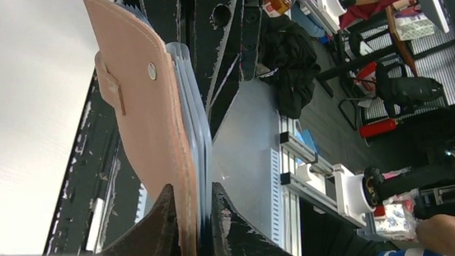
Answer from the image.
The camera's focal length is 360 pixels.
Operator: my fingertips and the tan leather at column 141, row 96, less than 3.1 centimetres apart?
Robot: No
